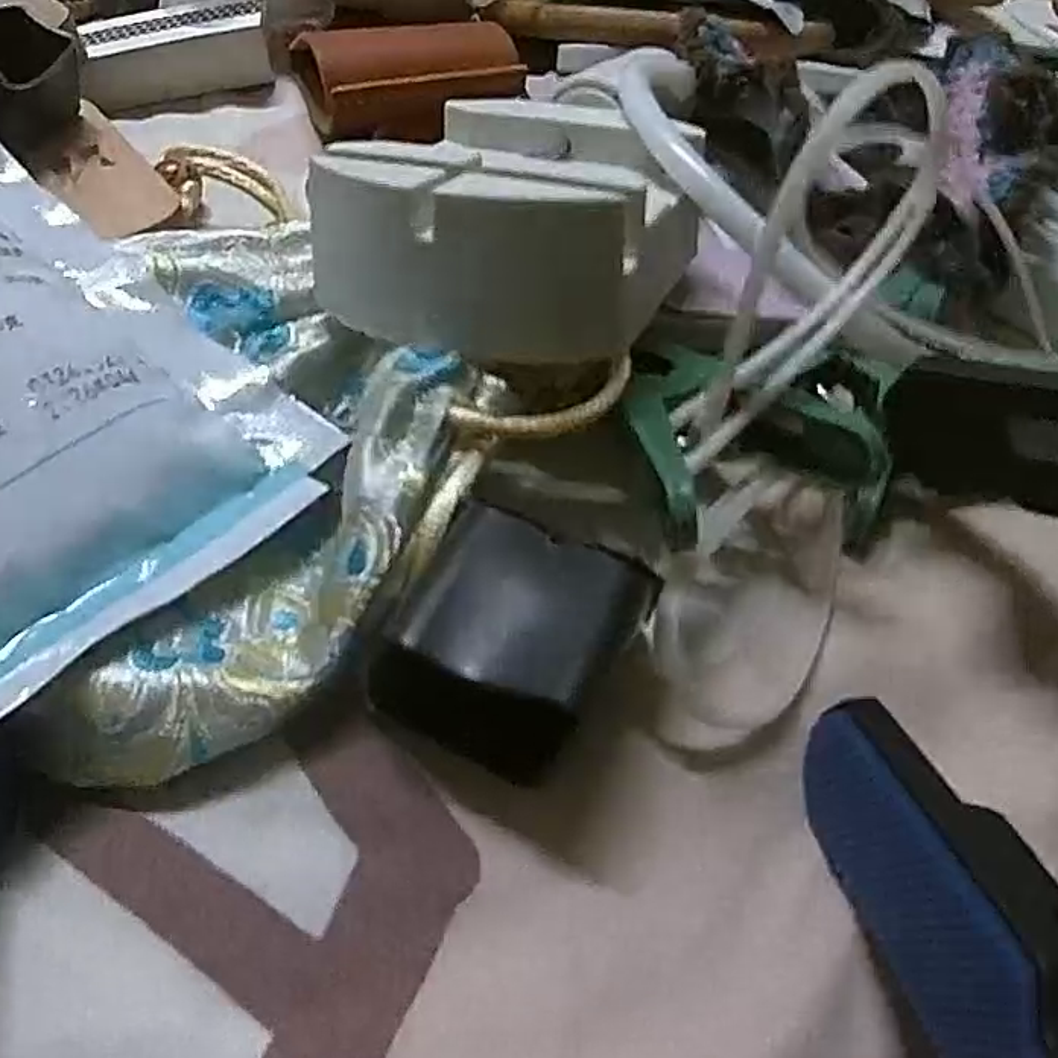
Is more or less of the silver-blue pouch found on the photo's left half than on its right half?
more
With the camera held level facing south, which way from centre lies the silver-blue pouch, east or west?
east
